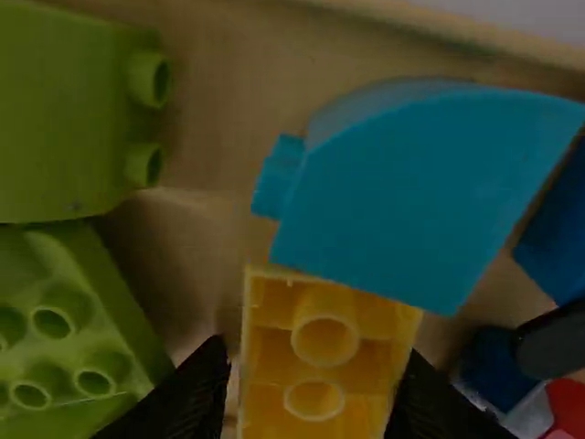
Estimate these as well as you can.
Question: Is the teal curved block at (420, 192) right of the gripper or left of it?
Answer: right

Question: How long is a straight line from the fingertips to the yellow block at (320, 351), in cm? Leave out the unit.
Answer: 3.1

